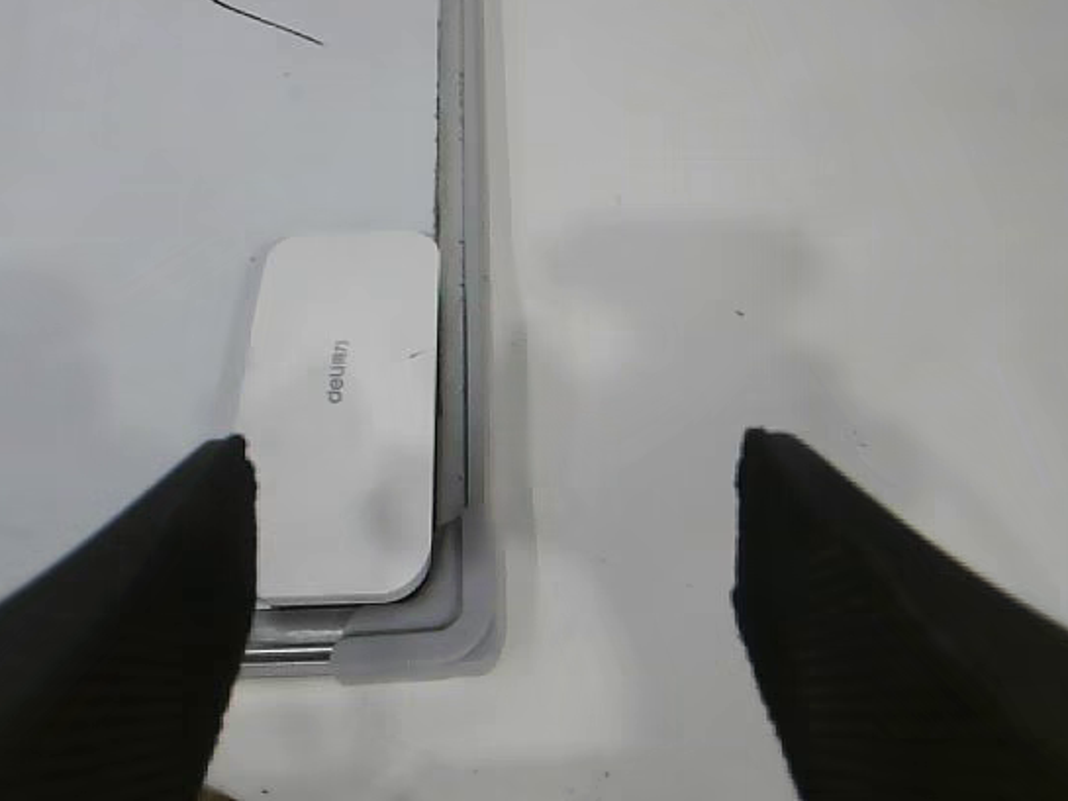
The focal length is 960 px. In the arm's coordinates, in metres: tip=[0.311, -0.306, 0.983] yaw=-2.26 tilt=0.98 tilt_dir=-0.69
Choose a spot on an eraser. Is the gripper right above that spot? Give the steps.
Eraser: pixel (347, 418)
Where the gripper would land: (484, 722)
Error right in the picture: about -0.041 m
Error up in the picture: about 0.081 m
Picture right, in the arm's axes = (cos(yaw), sin(yaw)) = (cos(-2.26), sin(-2.26)) = (-0.636, -0.772)
Picture up, in the arm's axes = (-sin(yaw), cos(yaw)) = (0.772, -0.636)
Move = error right * picture right + error up * picture up = -0.041 * (-0.636, -0.772) + 0.081 * (0.772, -0.636) = (0.089, -0.020) m
Target = tip + move = (0.311, -0.306) + (0.089, -0.020) = (0.400, -0.326) m
Length of the move = sqrt(0.089^2 + (-0.020)^2) = 0.091 m
Lined up (within 0.02 m)? 0.091 >= 0.02, so no
